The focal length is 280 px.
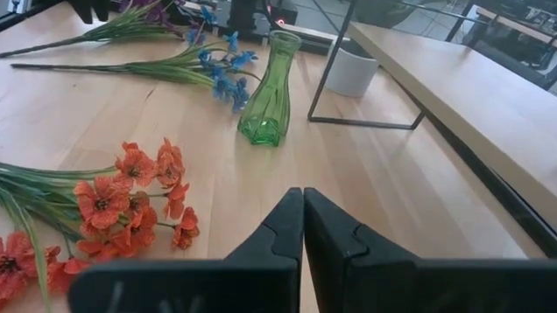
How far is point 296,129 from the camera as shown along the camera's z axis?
1.323 ft

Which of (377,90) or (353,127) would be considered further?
(377,90)

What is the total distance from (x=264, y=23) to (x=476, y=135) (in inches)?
21.59

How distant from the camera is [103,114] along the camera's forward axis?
32.9 centimetres

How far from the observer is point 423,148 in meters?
0.449

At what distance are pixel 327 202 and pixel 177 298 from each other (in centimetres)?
6.3

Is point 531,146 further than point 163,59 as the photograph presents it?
No

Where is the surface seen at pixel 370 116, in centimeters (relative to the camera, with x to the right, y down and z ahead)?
(15.7, -6.8, 48.6)

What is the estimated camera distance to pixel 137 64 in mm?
415

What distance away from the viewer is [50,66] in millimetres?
374

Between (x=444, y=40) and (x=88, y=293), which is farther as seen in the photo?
(x=444, y=40)

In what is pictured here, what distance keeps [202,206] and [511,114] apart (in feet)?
0.893

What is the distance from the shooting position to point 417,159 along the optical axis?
0.420 metres

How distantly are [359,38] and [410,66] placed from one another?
0.081 metres

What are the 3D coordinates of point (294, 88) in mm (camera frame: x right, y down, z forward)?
(29, -119, 500)

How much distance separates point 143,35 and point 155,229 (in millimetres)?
404

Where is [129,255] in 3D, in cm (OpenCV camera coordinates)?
(-10.5, 7.0, 20.0)

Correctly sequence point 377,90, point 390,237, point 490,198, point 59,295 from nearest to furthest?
1. point 59,295
2. point 390,237
3. point 490,198
4. point 377,90

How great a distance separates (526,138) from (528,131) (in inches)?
0.67

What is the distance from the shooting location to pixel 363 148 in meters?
0.409

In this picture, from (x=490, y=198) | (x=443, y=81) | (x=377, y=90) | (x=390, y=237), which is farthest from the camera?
(x=377, y=90)

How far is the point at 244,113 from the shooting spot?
1.170 feet

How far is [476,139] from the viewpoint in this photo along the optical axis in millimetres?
183
